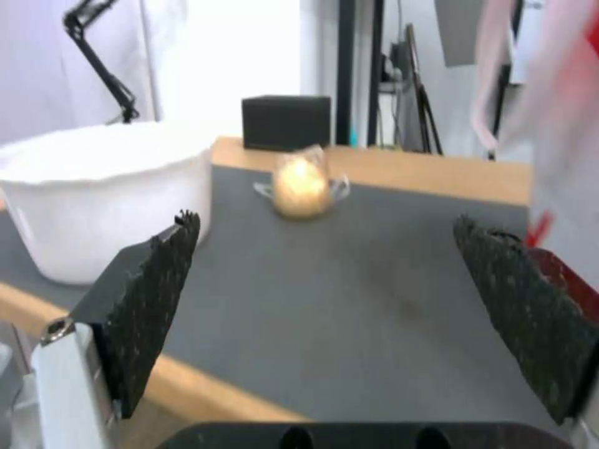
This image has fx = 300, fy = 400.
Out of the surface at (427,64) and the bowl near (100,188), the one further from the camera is the surface at (427,64).
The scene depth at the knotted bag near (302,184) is 16.2 inches.
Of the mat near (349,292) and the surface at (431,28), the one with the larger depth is the surface at (431,28).
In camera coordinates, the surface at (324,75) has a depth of 39.5 inches.
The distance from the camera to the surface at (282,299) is 11.9 inches.
